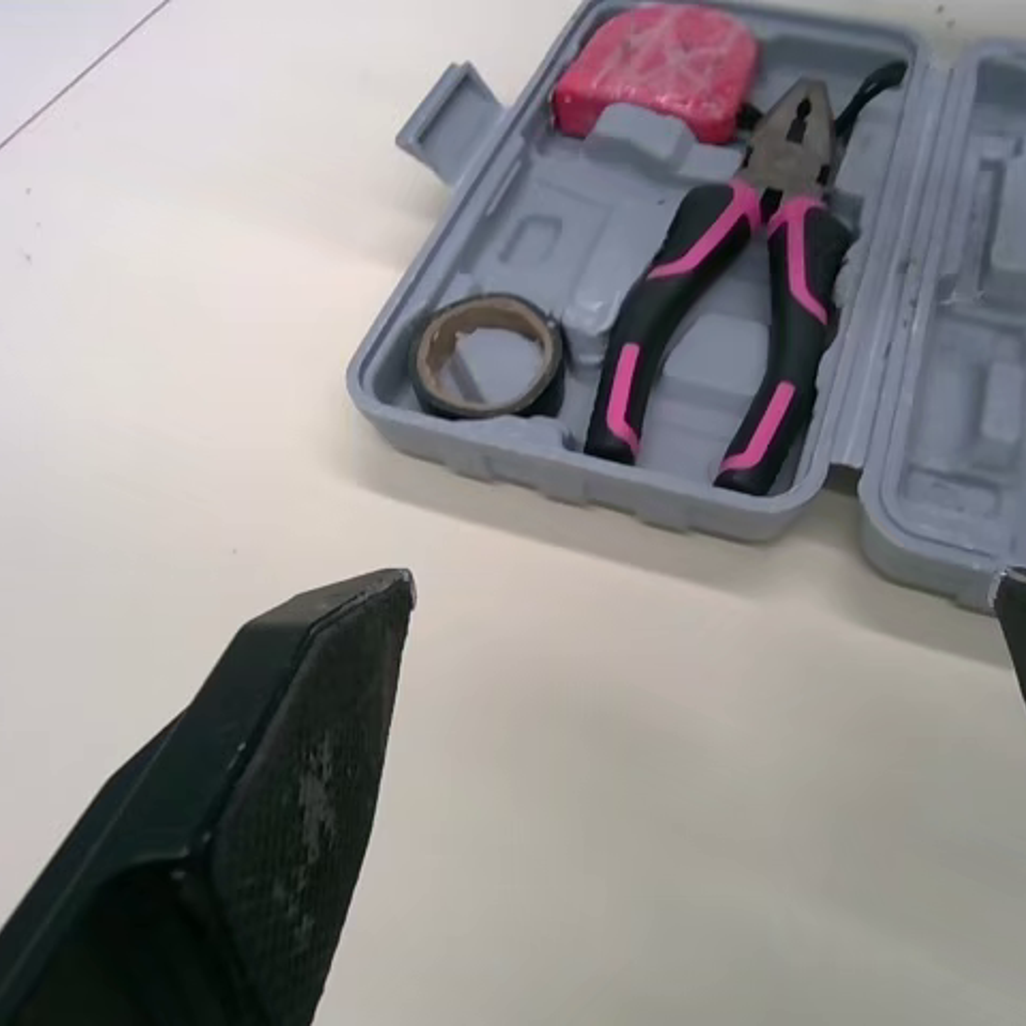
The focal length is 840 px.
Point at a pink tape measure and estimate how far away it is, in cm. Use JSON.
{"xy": [653, 65], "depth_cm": 27.0}
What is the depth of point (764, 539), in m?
0.200
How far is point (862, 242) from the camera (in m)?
0.231
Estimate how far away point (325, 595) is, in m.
0.084
